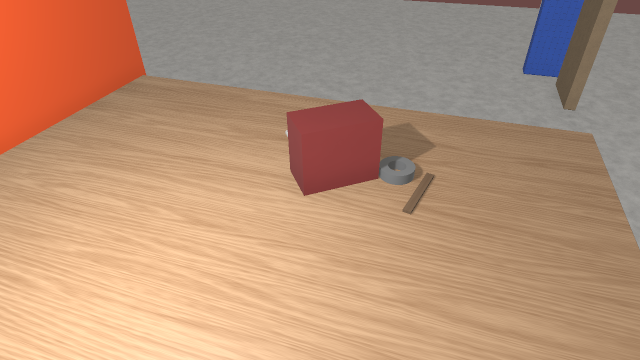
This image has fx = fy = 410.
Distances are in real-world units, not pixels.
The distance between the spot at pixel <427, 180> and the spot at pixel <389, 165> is 7.1 centimeters.
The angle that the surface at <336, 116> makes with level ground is 0°.
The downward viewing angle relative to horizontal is 36°.
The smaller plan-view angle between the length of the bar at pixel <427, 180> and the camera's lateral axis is 59°.
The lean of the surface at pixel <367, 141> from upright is 0°.
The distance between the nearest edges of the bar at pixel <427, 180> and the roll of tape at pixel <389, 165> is 1.6 centimeters.
